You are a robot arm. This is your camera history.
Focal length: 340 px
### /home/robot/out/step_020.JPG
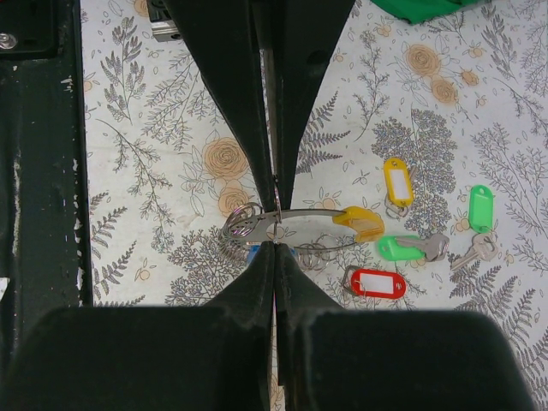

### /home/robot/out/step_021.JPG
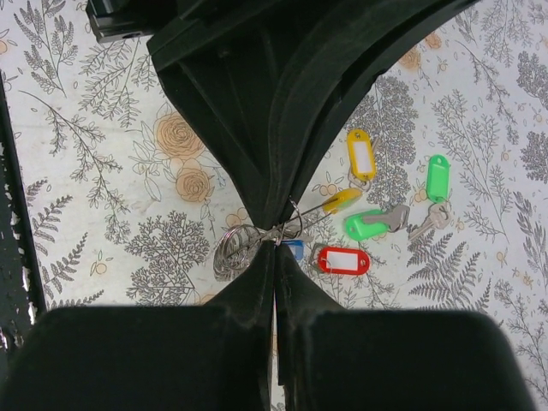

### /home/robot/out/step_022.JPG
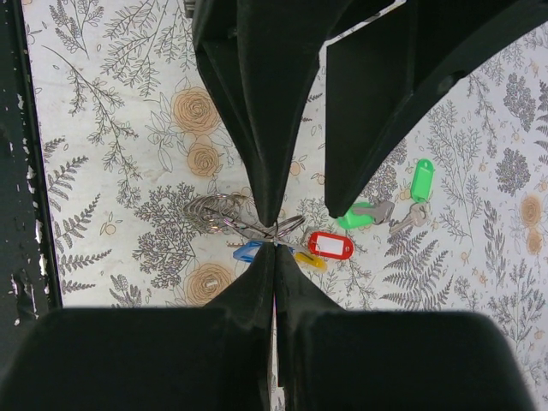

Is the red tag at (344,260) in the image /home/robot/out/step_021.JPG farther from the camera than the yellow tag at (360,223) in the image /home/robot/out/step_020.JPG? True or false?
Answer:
True.
